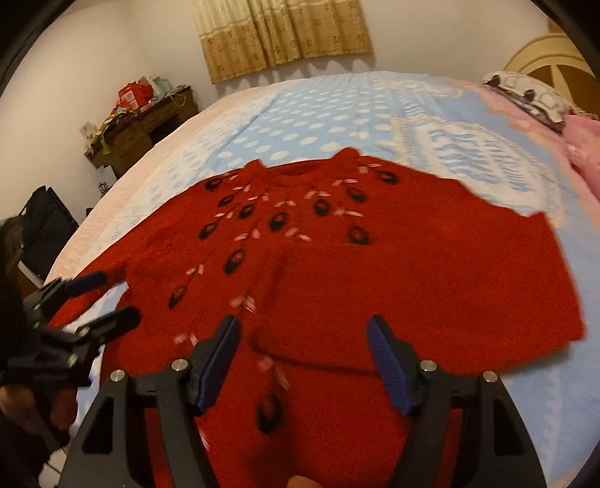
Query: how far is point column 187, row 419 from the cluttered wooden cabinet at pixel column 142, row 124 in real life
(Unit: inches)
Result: 86.6 inches
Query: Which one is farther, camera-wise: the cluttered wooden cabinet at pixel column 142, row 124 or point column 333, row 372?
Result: the cluttered wooden cabinet at pixel column 142, row 124
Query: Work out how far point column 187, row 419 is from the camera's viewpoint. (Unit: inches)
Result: 1.9 inches
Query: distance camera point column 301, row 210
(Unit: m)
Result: 0.244 meters
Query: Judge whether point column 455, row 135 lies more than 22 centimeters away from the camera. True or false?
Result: true
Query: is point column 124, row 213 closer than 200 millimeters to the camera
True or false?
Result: false
